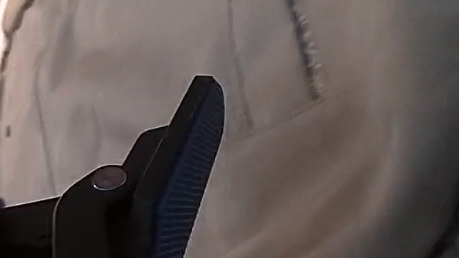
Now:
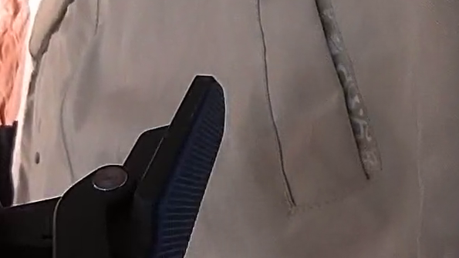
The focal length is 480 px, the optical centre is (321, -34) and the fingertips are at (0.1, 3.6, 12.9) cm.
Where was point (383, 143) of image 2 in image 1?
[331, 69]
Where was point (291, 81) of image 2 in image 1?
[251, 22]
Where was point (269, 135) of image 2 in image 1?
[231, 69]
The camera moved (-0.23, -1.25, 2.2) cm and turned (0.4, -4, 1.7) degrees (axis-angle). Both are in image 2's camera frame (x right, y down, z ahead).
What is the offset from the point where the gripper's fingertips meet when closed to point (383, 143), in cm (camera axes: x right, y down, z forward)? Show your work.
In image 1: (331, 69)
Lens distortion: too large to triangulate
Depth by eye ≈ 11.0 cm
Right of the camera ≈ 1.5 cm
Down from the camera ≈ 4.3 cm
Offset = (right, down, depth) - fingertips = (1.5, 4.3, 11.0) - (0.1, 3.6, 12.9) = (1.4, 0.7, -1.9) cm
Would closing now pinch that exact spot? yes
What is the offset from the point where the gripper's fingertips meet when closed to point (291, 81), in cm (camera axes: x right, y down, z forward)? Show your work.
In image 1: (251, 22)
Lens distortion: small
With the camera's turn undone = (251, 22) rotated by (-0.4, 4, -1.7) degrees = (287, 27)
Disparity in y = 27 - 81 = -54 px
Pixels from centre = 27 - (-34) = 61 px
Depth = (focal length × move down - pixels from centre × move ahead) / disparity = (480 × (-1.25) - 61 × 2.2) / (-54) = (-600 - 134.2) / (-54) = -734.2 / (-54) = 13.6 cm
Right of the camera = (x - centre x) × depth / focal length = (291 - 321) × 13.6 / 480 = -0.8 cm
Down from the camera = (y - centre y) × depth / focal length = (81 - (-34)) × 13.6 / 480 = 3.3 cm
Offset = (right, down, depth) - fingertips = (-0.8, 3.3, 13.6) - (0.1, 3.6, 12.9) = (-0.9, -0.3, 0.7) cm
Would closing now pinch that exact spot? maybe
